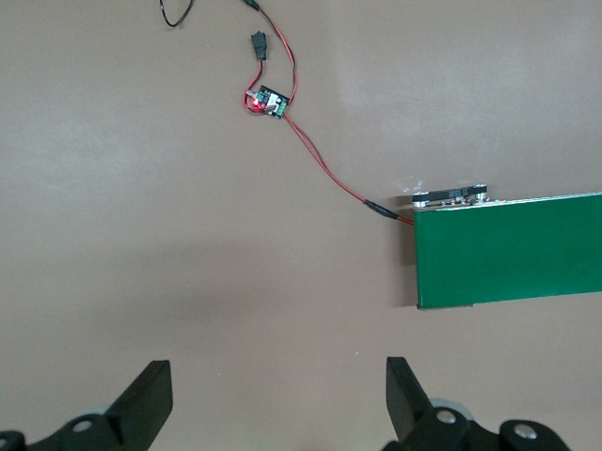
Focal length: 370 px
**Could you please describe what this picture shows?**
A small circuit board with red and black wires lies on a plain grey-beige surface, wired to a green box-like object at the right, with two black gripper fingers at the bottom edge.

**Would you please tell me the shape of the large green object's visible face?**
Roughly rectangular.

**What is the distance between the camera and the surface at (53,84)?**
about 576 mm

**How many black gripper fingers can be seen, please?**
There are two black gripper fingers.

